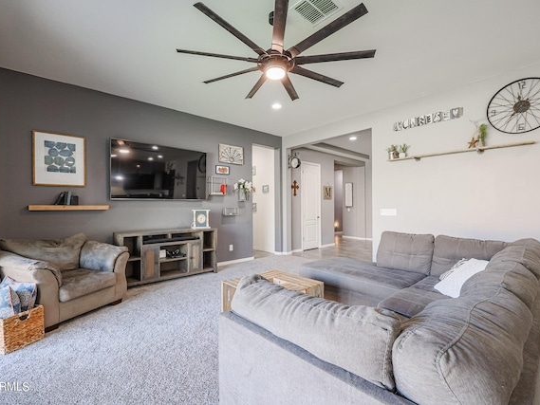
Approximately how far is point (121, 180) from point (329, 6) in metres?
3.42

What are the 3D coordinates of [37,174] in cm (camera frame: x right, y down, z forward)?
(-297, -36, 330)

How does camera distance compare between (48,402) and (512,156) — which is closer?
(48,402)

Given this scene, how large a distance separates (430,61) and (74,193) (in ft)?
15.7

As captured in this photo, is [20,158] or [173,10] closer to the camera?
[173,10]

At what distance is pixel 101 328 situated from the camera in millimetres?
2415

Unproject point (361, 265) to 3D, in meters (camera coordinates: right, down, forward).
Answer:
(1.05, 0.72, 3.07)

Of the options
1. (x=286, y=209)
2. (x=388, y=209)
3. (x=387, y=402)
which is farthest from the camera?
(x=286, y=209)

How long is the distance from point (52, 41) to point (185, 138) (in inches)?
87.4

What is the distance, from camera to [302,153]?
6.78 m

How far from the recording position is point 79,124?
11.9 feet

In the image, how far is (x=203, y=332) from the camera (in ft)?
7.84

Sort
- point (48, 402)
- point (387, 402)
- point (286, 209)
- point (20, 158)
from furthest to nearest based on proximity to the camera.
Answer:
point (286, 209)
point (20, 158)
point (48, 402)
point (387, 402)

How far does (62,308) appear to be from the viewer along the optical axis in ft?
7.94

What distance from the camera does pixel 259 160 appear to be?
266 inches

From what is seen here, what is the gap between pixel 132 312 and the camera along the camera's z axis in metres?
2.80

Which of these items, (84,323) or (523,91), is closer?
(84,323)

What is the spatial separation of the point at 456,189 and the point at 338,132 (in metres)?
2.25

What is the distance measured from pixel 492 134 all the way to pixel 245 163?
3964 millimetres

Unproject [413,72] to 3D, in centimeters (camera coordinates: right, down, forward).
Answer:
(177, -161, 329)

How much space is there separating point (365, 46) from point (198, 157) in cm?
310

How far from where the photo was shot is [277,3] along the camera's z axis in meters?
1.72

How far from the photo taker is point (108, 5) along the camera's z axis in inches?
84.1
